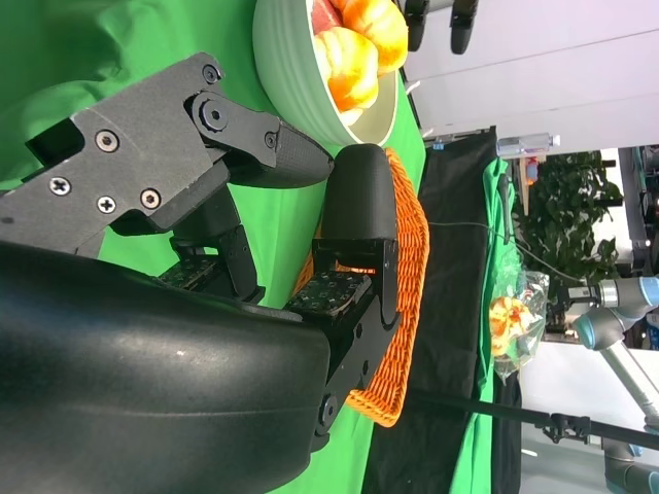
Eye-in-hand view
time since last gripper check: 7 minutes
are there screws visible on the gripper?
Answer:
yes, you can see several screws on its grey metal part.
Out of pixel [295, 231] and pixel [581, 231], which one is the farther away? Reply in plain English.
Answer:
pixel [581, 231]
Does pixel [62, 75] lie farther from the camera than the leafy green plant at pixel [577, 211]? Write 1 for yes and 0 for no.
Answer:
0
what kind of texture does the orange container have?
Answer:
it has a woven, wicker-like texture.
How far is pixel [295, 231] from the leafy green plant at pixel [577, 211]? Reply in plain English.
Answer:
roughly 436.8 cm
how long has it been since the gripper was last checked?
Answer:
it's been 7 minutes since the last check.
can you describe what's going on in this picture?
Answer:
a dark robot gripper is reaching over a table covered in bright green cloth, with an orange woven basket and a pale bowl of orange and yellow items nearby. farther back there's black fabric, a clear plastic bag with something orange in it, a leafy plant and parts of other robot arms. the view looks turned on its side.
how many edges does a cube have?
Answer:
a cube has 12 edges.
